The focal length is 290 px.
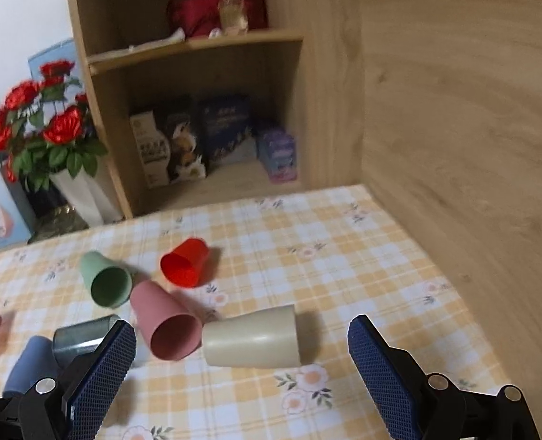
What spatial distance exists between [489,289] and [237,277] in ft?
1.26

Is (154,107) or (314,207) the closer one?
(314,207)

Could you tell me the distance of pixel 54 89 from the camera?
0.42m

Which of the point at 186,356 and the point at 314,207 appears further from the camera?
the point at 314,207

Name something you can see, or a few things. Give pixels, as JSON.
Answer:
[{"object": "red cup", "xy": [185, 262]}, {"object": "green cup", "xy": [104, 277]}]

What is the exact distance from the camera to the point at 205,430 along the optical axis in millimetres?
247

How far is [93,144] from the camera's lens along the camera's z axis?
48.5 cm

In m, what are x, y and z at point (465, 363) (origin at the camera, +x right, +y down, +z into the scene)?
(0.259, 0.174, 0.287)

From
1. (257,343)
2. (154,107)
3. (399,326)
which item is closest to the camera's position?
(257,343)

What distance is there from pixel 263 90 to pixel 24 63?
0.81 meters

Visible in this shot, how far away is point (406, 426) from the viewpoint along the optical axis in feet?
0.20

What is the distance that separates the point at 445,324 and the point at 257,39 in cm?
56.3

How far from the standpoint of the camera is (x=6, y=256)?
532mm

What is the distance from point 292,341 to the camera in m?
0.28

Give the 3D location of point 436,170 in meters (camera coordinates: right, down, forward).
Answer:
(0.263, -0.082, 0.411)

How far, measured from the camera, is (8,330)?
0.34 m

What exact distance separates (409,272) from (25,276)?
756 millimetres

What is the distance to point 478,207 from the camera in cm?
33.3
